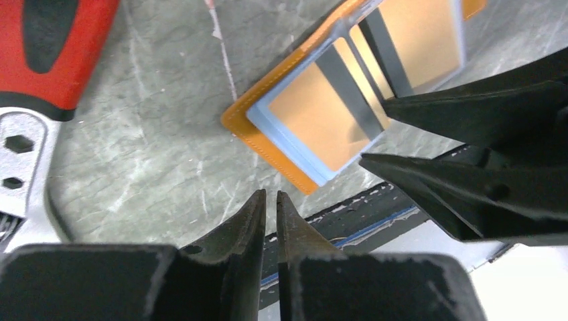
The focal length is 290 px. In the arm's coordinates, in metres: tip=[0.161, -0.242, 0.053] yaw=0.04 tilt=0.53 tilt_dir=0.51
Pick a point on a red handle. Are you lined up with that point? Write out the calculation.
Red handle: pixel (53, 31)
Spot straight below the gripper: (240, 150)
Error right in the picture: about -0.066 m
Error up in the picture: about 0.080 m
Picture right, in the arm's axes = (cos(yaw), sin(yaw)) = (cos(0.04), sin(0.04)) = (0.999, 0.040)
Picture up, in the arm's axes = (-sin(yaw), cos(yaw)) = (-0.040, 0.999)
Move = error right * picture right + error up * picture up = -0.066 * (0.999, 0.040) + 0.080 * (-0.040, 0.999) = (-0.069, 0.077) m
Target = tip + move = (0.161, -0.242) + (-0.069, 0.077) = (0.092, -0.165) m
Length of the move = sqrt((-0.069)^2 + 0.077^2) = 0.103 m
Lined up (within 0.02 m)? 0.103 >= 0.02, so no
